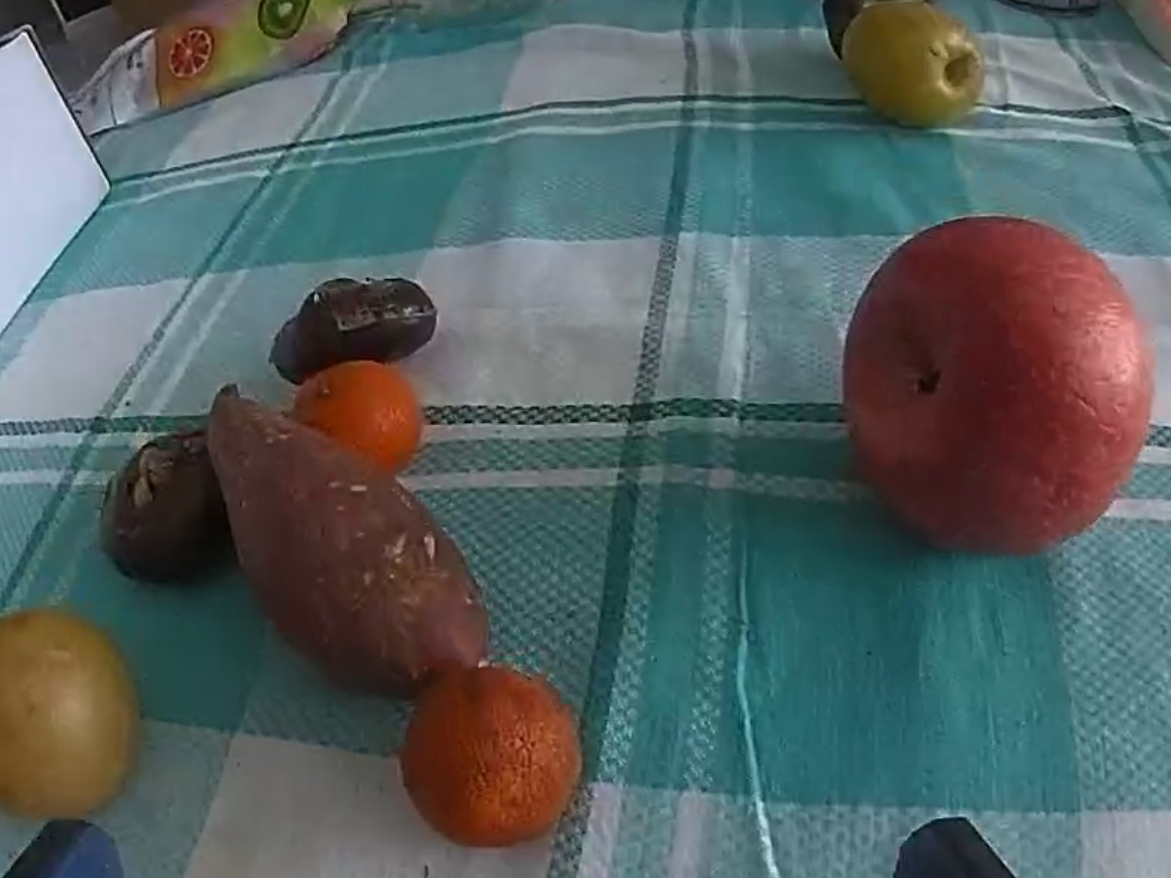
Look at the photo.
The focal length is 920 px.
> Tap the red apple on its side farthest from the small orange fruit at pixel (493,743). Does it scoot left or right as the camera sees it?
left
> Nudging the red apple so it sits nearer the image's vertical centre line means moving it which way, left or right?
left
